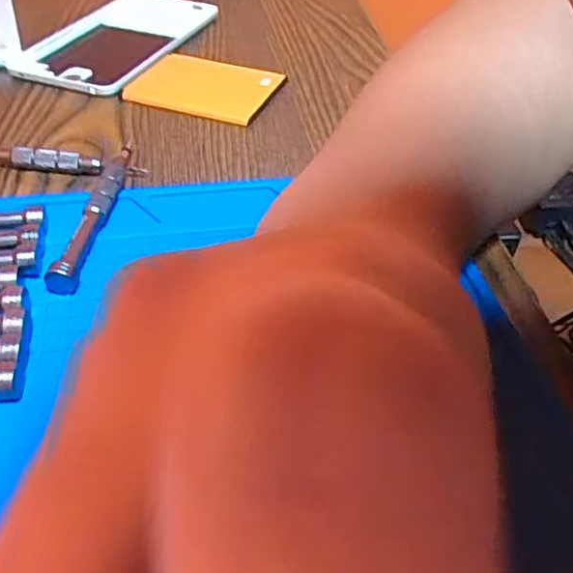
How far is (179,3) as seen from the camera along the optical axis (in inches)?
17.93

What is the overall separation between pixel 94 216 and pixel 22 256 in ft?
0.114

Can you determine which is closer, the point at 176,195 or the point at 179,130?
the point at 176,195

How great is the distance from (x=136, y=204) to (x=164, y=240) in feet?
0.097

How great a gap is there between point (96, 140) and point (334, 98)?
14.4 cm

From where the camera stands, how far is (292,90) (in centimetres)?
36.7

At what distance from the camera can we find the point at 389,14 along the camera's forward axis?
2.755ft

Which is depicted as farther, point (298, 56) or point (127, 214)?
point (298, 56)

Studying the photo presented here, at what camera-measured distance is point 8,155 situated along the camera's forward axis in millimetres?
289

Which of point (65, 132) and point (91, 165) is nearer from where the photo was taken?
point (91, 165)

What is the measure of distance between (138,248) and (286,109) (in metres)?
0.146

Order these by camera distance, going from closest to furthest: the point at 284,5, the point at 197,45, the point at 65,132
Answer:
the point at 65,132
the point at 197,45
the point at 284,5

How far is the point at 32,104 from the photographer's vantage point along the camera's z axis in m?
0.341

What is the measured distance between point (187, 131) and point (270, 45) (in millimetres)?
134

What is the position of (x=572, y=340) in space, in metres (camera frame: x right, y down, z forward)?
(0.244, 0.046, 0.520)

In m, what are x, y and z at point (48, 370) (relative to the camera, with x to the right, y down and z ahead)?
(-0.080, 0.028, 0.202)

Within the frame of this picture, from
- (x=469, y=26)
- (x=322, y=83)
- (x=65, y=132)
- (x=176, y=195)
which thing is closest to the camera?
(x=469, y=26)

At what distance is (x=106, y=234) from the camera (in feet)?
0.837

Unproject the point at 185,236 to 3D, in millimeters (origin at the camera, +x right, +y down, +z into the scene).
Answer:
(-43, -21, 256)

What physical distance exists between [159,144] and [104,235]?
0.261 feet

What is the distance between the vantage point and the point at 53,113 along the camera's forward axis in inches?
13.20

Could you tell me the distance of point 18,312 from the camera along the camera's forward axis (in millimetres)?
208

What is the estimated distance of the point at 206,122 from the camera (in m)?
0.331
